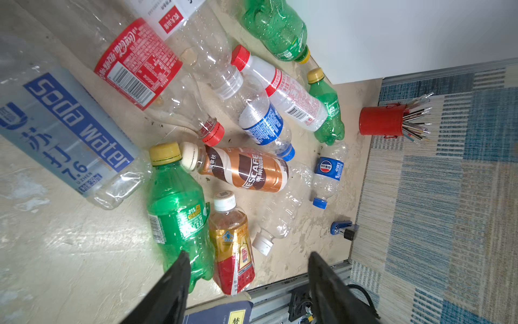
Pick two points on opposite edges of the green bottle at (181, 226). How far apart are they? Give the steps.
Real size ≈ 15.1 cm
Opposite edges: (163, 144), (194, 285)
Size in pixels = √((194 - 163)² + (285 - 144)²) = 144 px
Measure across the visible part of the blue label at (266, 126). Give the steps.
Real size ≈ 5.1 cm
Opposite edges: (253, 139), (279, 115)
Size in pixels = √((279 - 253)² + (139 - 115)²) = 35 px
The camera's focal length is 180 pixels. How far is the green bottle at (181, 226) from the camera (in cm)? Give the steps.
Depth = focal length · real size / size in pixels = 180 · 15.1 / 144 = 18.9 cm
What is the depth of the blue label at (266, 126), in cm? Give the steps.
Depth = focal length · real size / size in pixels = 180 · 5.1 / 35 = 26.2 cm
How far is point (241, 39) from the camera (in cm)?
28.1
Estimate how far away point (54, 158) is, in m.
0.127
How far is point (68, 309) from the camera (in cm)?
18.2
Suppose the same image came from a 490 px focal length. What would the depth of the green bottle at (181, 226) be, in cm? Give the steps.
Depth = focal length · real size / size in pixels = 490 · 15.1 / 144 = 51.4 cm
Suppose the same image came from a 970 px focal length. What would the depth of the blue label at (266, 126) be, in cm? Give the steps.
Depth = focal length · real size / size in pixels = 970 · 5.1 / 35 = 141.3 cm
